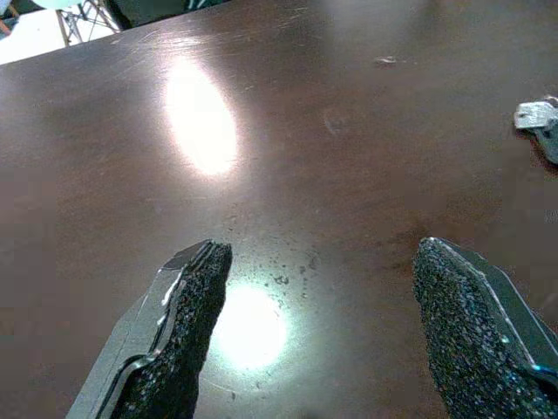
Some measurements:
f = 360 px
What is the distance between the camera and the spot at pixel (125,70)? 42.9 centimetres.
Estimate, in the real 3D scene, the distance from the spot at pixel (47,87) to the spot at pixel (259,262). 39.2 centimetres.
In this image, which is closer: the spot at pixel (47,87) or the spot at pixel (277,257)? The spot at pixel (277,257).
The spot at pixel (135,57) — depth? 44.8 centimetres.
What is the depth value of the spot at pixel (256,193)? 25.6 centimetres.
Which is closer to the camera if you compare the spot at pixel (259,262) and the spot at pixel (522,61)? The spot at pixel (259,262).
